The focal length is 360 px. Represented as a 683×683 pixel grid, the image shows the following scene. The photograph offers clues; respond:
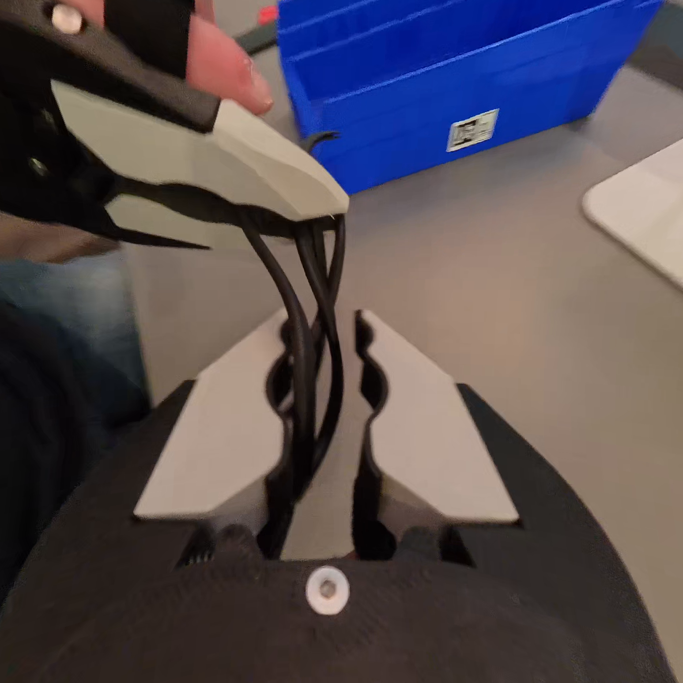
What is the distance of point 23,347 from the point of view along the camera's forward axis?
31.8cm

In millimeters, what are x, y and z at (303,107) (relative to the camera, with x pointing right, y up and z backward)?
(-41, 241, -371)

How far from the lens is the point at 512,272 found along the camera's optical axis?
1.000 ft

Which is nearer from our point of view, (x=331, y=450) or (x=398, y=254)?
(x=331, y=450)

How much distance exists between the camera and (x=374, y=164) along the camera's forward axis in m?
0.35

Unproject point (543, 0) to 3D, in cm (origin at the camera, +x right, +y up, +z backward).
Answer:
(21.3, 36.1, -39.4)

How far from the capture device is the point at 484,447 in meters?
0.08

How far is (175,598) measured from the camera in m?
0.05

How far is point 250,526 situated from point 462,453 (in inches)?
1.79

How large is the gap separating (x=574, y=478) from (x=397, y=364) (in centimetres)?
20.0

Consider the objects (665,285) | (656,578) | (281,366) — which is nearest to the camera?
(281,366)

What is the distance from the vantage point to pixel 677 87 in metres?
0.37

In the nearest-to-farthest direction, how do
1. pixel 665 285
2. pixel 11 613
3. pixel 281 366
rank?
pixel 11 613 → pixel 281 366 → pixel 665 285

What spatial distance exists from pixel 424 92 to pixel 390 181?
0.296ft

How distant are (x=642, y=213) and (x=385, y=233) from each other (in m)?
0.21

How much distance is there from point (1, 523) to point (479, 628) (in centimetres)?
30.9

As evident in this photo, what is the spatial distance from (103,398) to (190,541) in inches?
14.99

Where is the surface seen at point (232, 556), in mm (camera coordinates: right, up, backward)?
(-17, -34, -55)

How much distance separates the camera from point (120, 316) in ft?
1.25

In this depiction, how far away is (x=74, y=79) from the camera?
89 mm

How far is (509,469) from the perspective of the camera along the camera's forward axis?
0.07 metres

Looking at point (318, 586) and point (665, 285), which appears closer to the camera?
point (318, 586)

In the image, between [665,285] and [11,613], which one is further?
[665,285]
